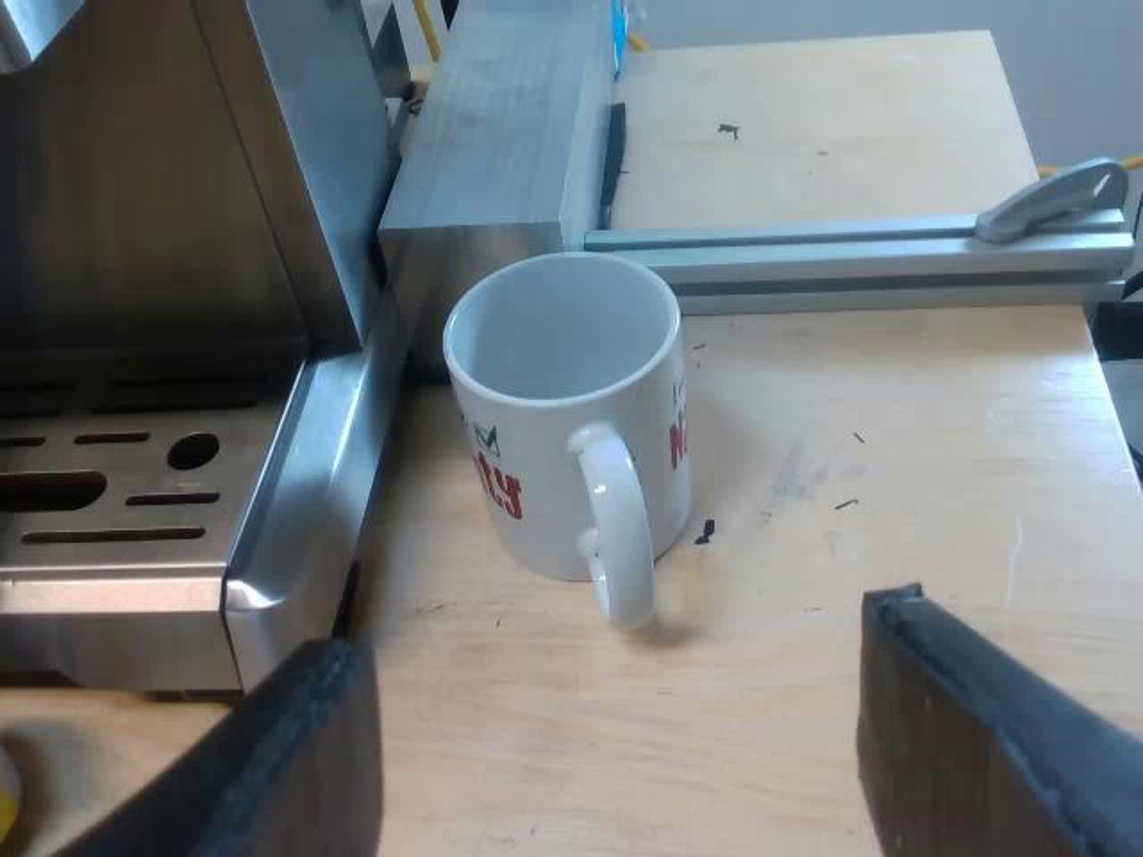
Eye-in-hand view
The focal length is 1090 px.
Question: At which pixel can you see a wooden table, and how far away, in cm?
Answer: (x=893, y=447), 44 cm

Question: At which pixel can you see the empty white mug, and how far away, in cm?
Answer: (x=554, y=429), 35 cm

